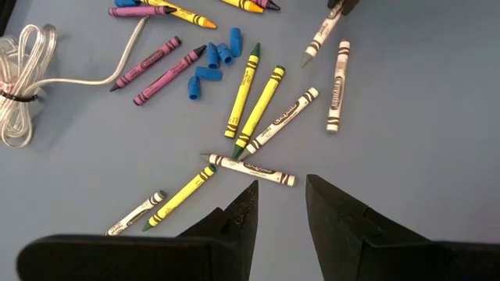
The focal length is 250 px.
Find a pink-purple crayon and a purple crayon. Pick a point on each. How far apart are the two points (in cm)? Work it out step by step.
Pink-purple crayon: pixel (143, 11), depth ≈ 25.8 cm
Purple crayon: pixel (191, 58), depth ≈ 24.5 cm
Offset across the image ≈ 7.5 cm
Depth offset = 25.8 - 24.5 = 1.3 cm
Distance = √(offset across the image² + depth offset²) = √(7.5² + 1.3²) = 7.6 cm
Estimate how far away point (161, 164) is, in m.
0.24
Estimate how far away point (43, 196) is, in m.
0.27
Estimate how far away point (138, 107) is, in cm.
25.9
